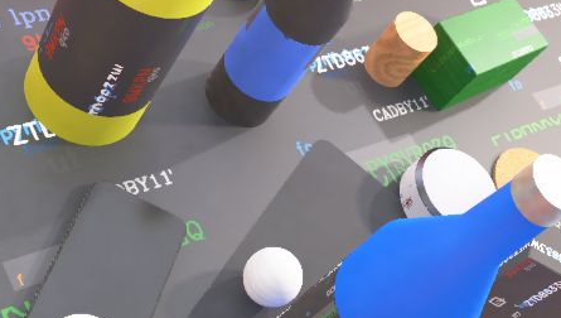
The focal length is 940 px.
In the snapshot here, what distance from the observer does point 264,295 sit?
2.174 feet

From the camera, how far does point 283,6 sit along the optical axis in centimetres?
66.2

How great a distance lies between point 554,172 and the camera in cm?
43.8

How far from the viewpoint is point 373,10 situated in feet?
2.992

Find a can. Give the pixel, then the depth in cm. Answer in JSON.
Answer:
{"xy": [443, 184], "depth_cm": 78.4}

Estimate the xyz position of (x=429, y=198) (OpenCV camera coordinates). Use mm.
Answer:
(122, 33, 769)

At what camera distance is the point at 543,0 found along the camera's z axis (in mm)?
1053

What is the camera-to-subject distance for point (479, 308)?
504 millimetres

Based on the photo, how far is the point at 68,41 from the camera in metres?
0.617

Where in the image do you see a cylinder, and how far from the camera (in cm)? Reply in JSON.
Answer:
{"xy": [400, 49], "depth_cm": 82.8}

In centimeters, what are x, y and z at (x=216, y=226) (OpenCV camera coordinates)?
(-4.8, 5.0, 70.7)

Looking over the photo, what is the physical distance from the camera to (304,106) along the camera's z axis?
2.651 feet

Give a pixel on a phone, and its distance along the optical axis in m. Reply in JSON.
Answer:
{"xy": [106, 276], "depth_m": 0.639}

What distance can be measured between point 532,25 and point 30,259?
20.94 inches
